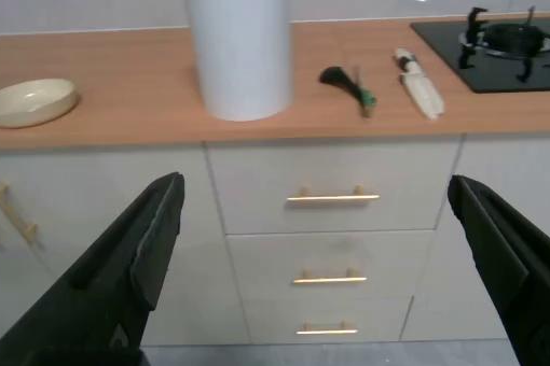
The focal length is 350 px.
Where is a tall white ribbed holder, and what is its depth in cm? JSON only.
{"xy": [238, 54], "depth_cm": 43.9}
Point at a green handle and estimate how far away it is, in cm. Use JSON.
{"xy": [367, 98], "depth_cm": 51.3}
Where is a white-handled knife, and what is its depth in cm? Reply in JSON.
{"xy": [417, 82], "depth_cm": 55.6}
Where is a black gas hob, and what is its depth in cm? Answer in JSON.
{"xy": [532, 43], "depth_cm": 65.5}
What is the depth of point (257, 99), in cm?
48.1
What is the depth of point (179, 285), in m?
0.751
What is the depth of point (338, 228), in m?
0.634
